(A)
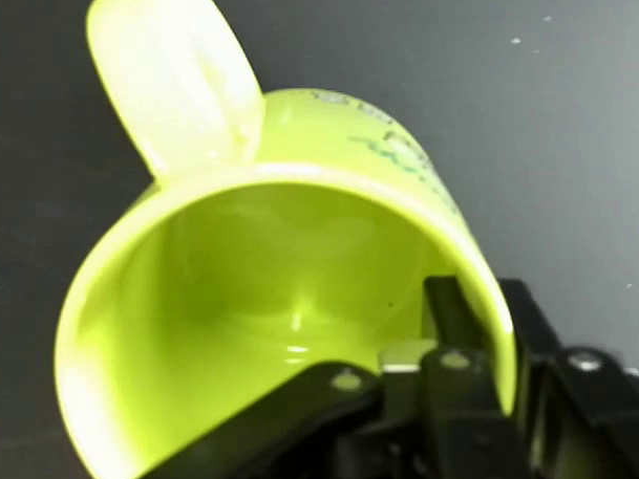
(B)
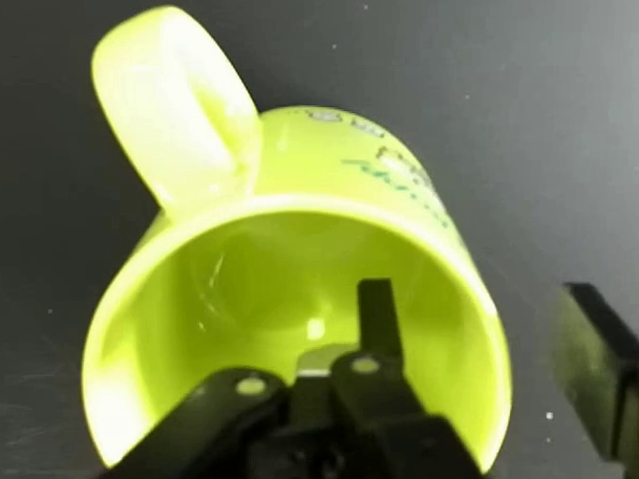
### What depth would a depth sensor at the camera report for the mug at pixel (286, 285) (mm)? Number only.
228

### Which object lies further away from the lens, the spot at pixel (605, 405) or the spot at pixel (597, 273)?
spot at pixel (597, 273)

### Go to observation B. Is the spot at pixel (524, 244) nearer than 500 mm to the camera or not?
Yes

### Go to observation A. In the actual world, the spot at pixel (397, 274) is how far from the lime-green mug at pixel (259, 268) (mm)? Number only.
39

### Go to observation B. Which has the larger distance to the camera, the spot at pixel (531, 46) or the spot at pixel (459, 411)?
spot at pixel (531, 46)

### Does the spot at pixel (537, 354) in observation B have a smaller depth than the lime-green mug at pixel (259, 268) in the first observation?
No

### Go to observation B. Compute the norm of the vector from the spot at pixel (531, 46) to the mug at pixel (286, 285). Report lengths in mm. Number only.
100

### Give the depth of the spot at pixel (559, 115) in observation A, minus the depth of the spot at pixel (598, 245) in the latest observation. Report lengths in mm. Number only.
38

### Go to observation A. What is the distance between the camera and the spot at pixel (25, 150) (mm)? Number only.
289

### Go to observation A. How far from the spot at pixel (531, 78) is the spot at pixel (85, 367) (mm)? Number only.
197

